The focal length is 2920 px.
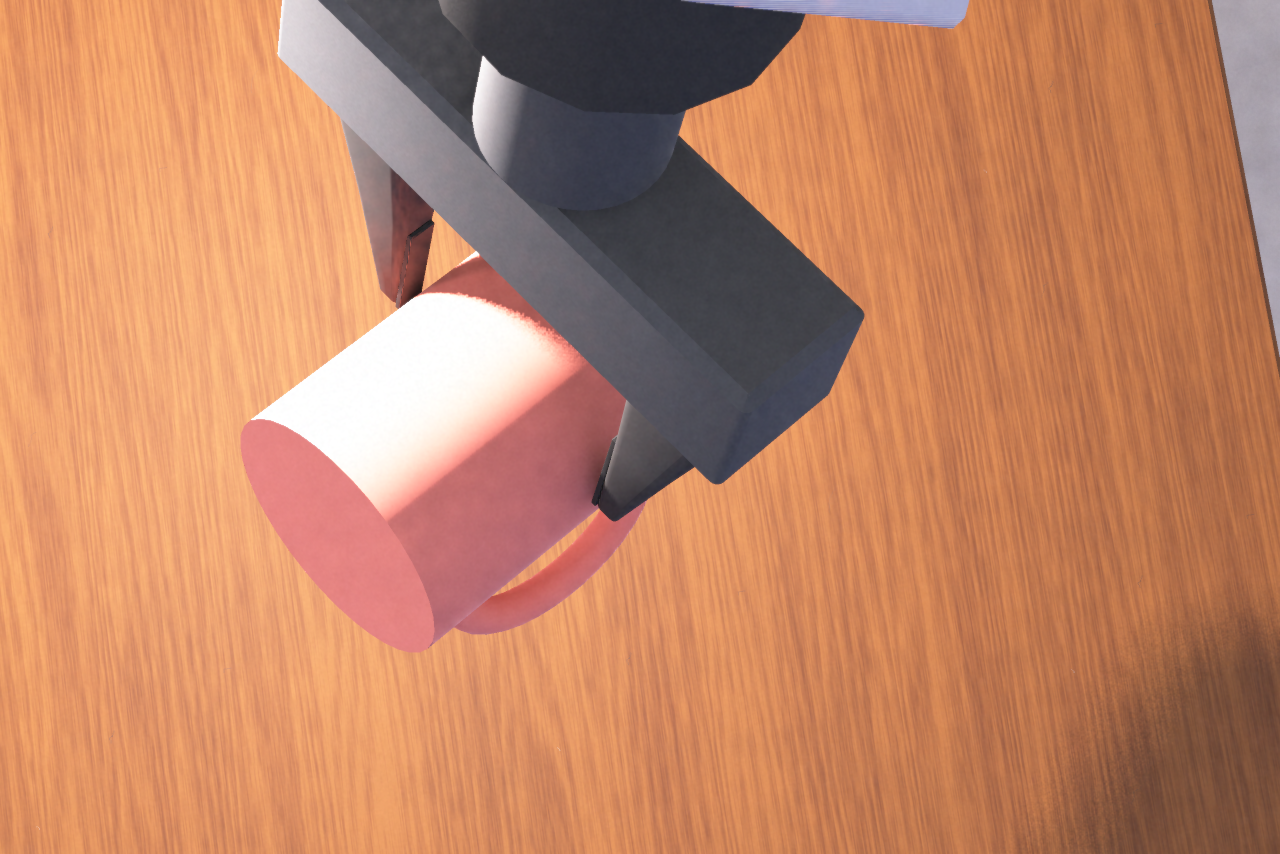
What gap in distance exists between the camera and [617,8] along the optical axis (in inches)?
20.53

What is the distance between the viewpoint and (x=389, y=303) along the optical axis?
101.3cm

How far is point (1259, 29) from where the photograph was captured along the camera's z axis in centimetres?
175.2

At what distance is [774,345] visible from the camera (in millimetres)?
609

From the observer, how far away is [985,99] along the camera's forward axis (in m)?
1.026

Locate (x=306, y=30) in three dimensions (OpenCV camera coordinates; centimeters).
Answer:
(-7.4, -8.8, 64.7)

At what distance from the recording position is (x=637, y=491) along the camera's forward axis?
2.279 feet

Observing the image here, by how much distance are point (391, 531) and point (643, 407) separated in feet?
0.267

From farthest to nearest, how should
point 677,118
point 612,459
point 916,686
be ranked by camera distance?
point 916,686 > point 612,459 > point 677,118

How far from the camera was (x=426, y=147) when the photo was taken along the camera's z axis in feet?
2.092

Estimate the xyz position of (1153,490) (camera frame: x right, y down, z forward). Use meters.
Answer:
(0.176, 0.022, 1.004)

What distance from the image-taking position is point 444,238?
101.7cm

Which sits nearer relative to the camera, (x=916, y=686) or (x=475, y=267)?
(x=475, y=267)

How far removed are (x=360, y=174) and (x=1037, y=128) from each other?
15.29 inches

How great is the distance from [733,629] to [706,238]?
39.3 cm

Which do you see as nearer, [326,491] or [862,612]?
[326,491]

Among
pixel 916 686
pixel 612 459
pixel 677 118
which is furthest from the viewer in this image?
pixel 916 686

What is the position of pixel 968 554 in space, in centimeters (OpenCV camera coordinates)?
(11.2, 4.4, 100.0)

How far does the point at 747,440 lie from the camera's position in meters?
0.621

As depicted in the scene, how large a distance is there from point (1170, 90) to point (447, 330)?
407 mm

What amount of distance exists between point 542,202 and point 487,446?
100 millimetres

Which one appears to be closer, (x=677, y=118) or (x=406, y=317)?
(x=677, y=118)

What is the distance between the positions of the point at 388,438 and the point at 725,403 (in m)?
0.113
